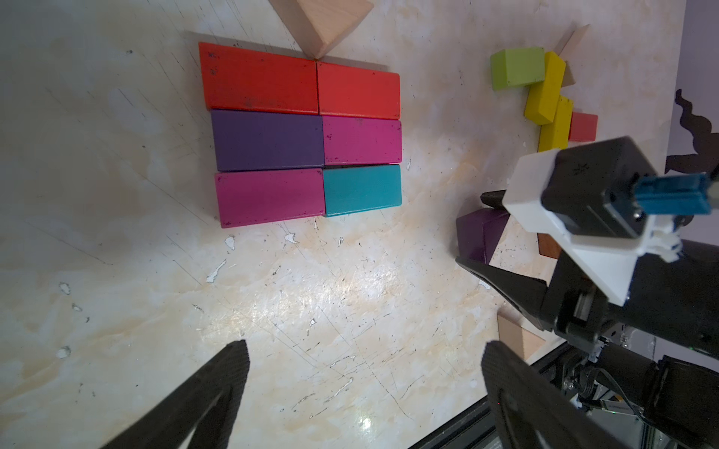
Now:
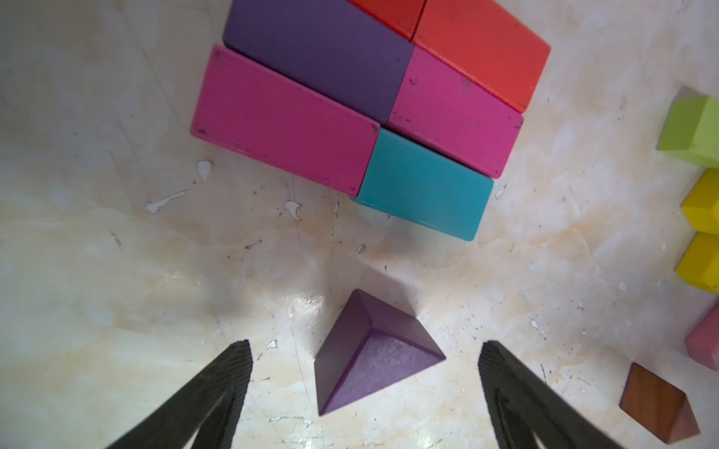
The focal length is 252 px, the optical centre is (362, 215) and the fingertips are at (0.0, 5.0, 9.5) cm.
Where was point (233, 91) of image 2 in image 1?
[235, 193]
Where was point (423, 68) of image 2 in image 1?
[332, 125]
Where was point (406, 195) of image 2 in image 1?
[353, 198]
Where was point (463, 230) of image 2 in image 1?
[394, 201]
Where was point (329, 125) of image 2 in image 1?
[294, 184]
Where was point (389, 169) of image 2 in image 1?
[337, 189]
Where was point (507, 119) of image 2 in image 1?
[391, 127]
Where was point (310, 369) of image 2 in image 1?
[340, 325]
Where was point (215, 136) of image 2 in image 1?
[236, 222]
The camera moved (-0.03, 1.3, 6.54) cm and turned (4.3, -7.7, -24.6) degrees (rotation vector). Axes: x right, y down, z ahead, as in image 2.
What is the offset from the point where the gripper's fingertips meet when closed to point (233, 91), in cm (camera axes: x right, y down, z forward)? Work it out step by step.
In image 1: (235, 193)
Lens distortion: small
Corrected for the turn = (235, 193) rotated by (-4.3, 7.7, 24.6) degrees = (290, 171)
Parallax in y = 171 − 91 = 80 px
Pixels from centre = 171 − 215 = -44 px
Depth = (focal length × move down − pixels from centre × move ahead) / parallax = (252 × 1.3 − (-44) × 6.54) / 80 = (327.6 − (-287.76)) / 80 = 615.36 / 80 = 7.7 cm
Right of the camera ≈ -4.0 cm
Down from the camera ≈ -3.6 cm
From the fingertips = (right, down, depth) − fingertips = (-4.0, -3.6, 7.7) − (0.0, 5.0, 9.5) = (-4.0, -8.6, -1.8) cm
Is that point where the fingertips would close? no
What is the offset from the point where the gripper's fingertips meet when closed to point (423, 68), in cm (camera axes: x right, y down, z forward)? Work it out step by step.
In image 1: (332, 125)
Lens distortion: small
Corrected for the turn = (332, 125) rotated by (-4.3, 7.7, 24.6) degrees = (401, 148)
Parallax in y = 148 − 68 = 80 px
Pixels from centre = 148 − 215 = -67 px
Depth = (focal length × move down − pixels from centre × move ahead) / parallax = (252 × 1.3 − (-67) × 6.54) / 80 = (327.6 − (-438.18)) / 80 = 765.78 / 80 = 9.6 cm
Right of the camera ≈ 2.3 cm
Down from the camera ≈ -5.2 cm
From the fingertips = (right, down, depth) − fingertips = (2.3, -5.2, 9.6) − (0.0, 5.0, 9.5) = (2.3, -10.2, 0.1) cm
Is that point where the fingertips would close? no
